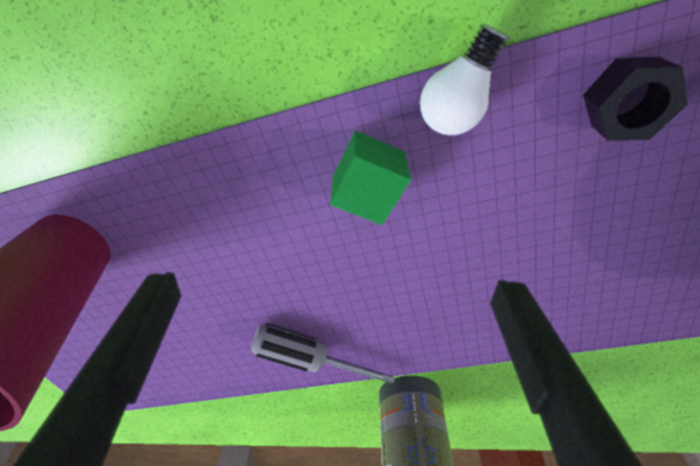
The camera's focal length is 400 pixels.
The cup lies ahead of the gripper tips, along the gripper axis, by 4.0 cm.
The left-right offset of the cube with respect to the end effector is 1.5 cm to the right.
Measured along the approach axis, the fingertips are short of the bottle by 4.8 cm.
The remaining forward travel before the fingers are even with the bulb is 8.7 cm.
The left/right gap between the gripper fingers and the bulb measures 5.1 cm to the right.
